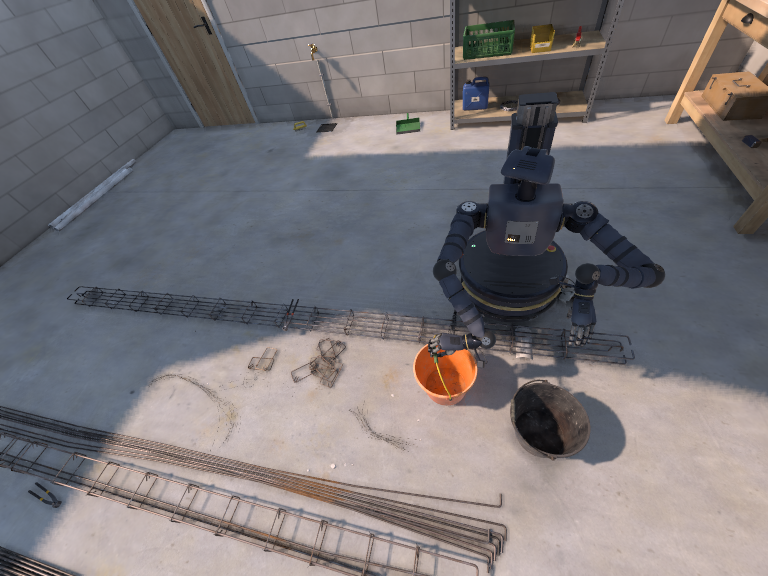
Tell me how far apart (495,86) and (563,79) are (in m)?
0.609

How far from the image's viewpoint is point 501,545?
118.1cm

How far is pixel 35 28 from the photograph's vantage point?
3040 mm

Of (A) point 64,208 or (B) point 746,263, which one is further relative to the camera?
(A) point 64,208

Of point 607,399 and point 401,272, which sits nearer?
point 607,399

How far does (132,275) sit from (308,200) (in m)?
1.484

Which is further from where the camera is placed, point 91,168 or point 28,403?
point 91,168

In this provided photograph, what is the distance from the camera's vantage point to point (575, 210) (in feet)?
4.335

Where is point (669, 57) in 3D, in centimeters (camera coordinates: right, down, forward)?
(244.6, -197.5, 281.2)

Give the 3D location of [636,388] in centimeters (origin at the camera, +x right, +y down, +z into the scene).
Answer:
(111.8, 44.5, 145.3)

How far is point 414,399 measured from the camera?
5.174ft

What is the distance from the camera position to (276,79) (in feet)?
12.038

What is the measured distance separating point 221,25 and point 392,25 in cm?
179.4

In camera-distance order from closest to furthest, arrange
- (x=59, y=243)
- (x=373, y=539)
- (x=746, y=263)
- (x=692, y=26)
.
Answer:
(x=373, y=539)
(x=746, y=263)
(x=692, y=26)
(x=59, y=243)

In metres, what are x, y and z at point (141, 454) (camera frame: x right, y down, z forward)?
(-1.187, 0.815, 1.607)

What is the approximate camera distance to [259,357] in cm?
186.3

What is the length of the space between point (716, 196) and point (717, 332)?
1.126 metres

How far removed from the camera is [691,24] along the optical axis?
2.630m

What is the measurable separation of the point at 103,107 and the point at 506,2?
4.242m

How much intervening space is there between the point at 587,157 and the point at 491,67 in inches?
52.87

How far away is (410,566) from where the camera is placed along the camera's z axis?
1.189 m

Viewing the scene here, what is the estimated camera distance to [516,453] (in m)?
1.365

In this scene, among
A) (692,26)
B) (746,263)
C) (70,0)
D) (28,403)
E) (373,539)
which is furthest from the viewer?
(70,0)
